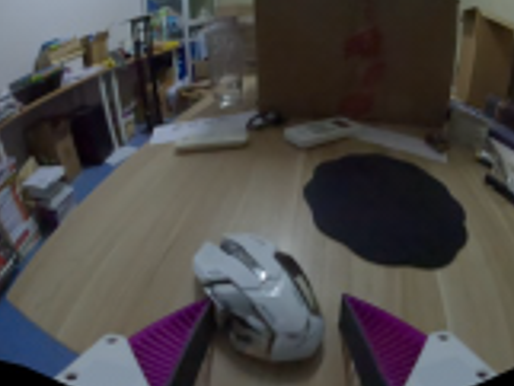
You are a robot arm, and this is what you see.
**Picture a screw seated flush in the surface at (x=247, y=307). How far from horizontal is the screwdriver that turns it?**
59°

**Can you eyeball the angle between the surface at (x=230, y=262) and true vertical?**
79°

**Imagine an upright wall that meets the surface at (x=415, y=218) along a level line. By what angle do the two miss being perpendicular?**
1°

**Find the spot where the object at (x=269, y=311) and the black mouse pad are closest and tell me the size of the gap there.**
8.0 cm

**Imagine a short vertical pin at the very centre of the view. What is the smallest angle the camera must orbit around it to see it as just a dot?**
56°

